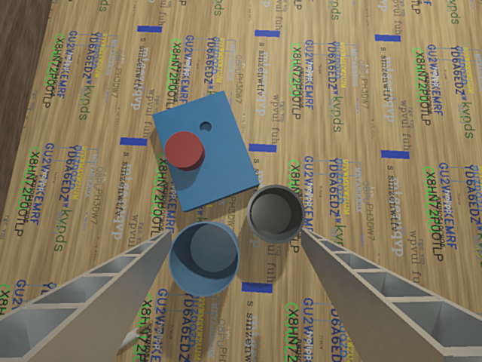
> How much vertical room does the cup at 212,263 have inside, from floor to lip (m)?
0.058
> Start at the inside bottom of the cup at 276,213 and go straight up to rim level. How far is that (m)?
0.035
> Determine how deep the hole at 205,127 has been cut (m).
0.007
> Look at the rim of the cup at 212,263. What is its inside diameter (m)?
0.056
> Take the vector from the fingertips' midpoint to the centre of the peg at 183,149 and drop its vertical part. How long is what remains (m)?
0.099
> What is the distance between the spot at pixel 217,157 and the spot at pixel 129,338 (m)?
0.203
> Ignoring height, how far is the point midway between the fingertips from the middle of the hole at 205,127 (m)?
0.118
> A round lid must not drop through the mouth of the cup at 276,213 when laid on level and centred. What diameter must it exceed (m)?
0.050
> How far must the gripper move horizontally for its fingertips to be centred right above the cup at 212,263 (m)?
0.033
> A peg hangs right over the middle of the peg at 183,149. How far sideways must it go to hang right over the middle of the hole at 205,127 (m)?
0.036
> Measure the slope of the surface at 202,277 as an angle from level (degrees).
88
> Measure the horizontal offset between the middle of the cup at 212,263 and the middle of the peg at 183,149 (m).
0.104
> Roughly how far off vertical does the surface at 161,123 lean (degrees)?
90
